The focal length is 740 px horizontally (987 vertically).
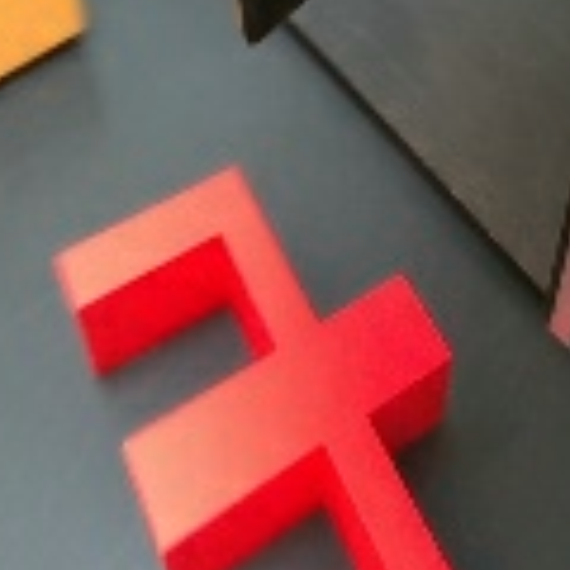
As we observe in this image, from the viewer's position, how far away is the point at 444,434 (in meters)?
0.26

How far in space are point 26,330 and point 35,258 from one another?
0.03 m

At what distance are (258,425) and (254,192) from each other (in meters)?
0.11

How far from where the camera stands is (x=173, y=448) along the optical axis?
0.22m

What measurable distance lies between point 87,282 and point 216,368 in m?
0.05

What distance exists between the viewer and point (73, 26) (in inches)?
14.06

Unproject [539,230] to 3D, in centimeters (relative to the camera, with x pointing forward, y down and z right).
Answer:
(27.5, -1.6, 9.7)

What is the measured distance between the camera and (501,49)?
0.28 meters

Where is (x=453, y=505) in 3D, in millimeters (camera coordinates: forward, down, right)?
(242, 55, 56)

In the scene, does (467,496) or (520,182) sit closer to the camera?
(467,496)

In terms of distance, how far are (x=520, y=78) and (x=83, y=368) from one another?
0.600 ft

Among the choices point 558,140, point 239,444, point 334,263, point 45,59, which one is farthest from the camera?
point 45,59

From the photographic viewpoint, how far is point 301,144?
327mm

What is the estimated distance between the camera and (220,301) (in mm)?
285

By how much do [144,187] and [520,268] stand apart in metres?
0.16

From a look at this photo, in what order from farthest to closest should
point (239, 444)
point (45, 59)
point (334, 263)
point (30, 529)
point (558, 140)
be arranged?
point (45, 59)
point (334, 263)
point (558, 140)
point (30, 529)
point (239, 444)

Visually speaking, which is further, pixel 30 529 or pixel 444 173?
pixel 444 173

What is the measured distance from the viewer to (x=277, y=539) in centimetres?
24.0

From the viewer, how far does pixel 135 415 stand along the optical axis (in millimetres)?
265

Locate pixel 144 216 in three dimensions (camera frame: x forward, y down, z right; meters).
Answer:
(0.269, -0.018, -0.049)

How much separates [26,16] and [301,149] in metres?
0.13

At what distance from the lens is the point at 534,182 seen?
10.86 inches

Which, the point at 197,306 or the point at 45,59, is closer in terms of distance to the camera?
the point at 197,306
